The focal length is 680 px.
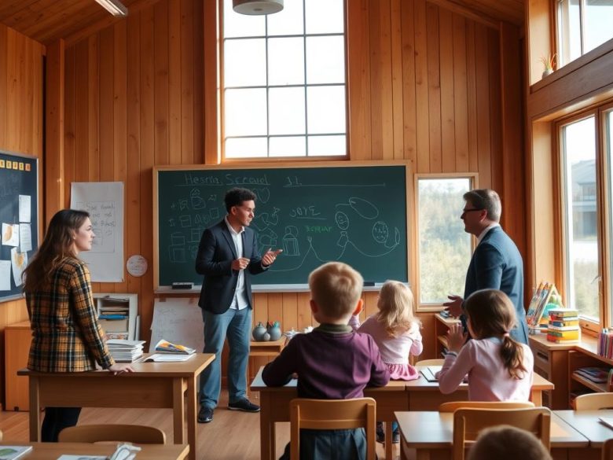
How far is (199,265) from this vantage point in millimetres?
4834

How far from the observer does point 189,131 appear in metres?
6.02

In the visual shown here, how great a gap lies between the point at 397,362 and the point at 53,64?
439cm

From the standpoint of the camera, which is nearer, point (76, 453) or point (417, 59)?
point (76, 453)

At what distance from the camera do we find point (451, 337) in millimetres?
2913

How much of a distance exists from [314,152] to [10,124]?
8.46ft

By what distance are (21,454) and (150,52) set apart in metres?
4.64

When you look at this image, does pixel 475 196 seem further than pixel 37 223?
No

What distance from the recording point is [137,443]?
2262 millimetres

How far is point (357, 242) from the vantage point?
5865 millimetres

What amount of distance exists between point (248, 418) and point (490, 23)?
3.82 m

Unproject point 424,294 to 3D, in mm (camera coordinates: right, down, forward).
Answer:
(1021, 557, 5937)

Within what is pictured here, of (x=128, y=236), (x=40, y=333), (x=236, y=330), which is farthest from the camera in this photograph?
(x=128, y=236)

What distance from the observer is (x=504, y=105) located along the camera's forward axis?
5.83 m

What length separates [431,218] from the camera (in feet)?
19.5

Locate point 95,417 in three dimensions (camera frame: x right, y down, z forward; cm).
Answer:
(-159, 142, 508)

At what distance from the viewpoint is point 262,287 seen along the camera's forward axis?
19.2ft

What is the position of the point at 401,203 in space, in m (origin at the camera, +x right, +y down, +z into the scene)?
(0.81, -0.23, 5.85)

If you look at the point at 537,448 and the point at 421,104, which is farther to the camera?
the point at 421,104

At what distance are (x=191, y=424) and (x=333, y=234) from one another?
2743mm

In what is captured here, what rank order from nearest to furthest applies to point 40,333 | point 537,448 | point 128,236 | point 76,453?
point 537,448, point 76,453, point 40,333, point 128,236

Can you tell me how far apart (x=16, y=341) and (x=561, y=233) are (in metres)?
4.40

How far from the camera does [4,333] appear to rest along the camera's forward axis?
17.5ft
